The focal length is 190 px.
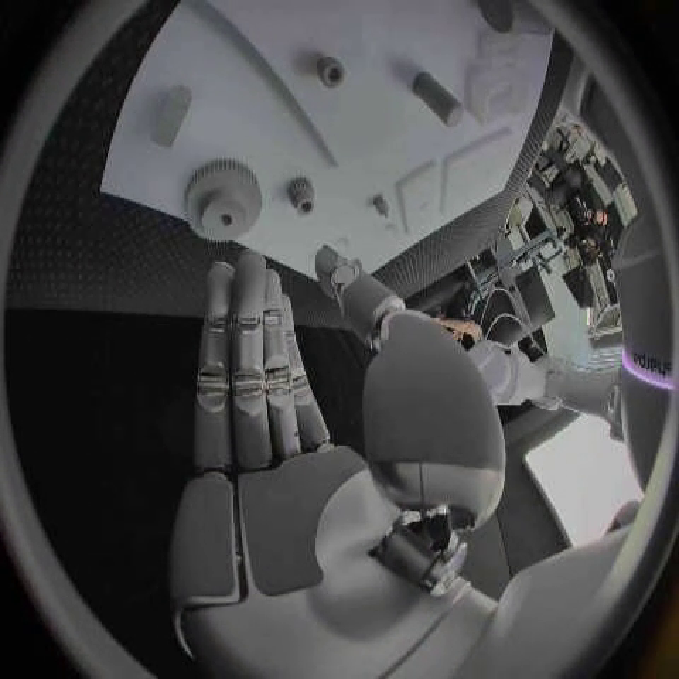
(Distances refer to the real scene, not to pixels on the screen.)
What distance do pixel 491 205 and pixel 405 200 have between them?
275 mm

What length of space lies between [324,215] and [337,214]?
0.01 metres

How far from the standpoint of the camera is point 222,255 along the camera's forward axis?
0.595 ft

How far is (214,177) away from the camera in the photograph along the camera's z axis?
0.334 ft

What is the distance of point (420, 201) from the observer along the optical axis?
0.21m

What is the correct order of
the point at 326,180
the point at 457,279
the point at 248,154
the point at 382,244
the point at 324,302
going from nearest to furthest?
the point at 248,154, the point at 326,180, the point at 382,244, the point at 324,302, the point at 457,279

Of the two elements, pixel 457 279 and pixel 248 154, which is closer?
pixel 248 154

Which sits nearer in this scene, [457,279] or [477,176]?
[477,176]

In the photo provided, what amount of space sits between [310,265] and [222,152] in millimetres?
176

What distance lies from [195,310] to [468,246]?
66.4 centimetres

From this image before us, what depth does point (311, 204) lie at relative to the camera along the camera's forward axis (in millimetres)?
147

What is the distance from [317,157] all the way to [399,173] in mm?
96

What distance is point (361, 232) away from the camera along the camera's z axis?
0.24 m

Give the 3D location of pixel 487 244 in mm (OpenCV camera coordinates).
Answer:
(514, -254, 491)

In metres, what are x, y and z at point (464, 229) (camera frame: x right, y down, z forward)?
(0.299, -0.200, 0.352)

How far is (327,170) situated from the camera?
143mm

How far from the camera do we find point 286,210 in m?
0.17

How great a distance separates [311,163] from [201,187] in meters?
0.09

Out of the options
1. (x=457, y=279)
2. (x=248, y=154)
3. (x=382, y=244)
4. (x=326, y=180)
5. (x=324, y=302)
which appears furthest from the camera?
(x=457, y=279)

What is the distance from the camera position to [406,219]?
0.792ft

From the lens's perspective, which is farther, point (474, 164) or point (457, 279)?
point (457, 279)

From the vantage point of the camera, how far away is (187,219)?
0.12 metres

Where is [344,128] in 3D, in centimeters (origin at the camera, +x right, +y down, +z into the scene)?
(0.7, -12.0, 10.5)
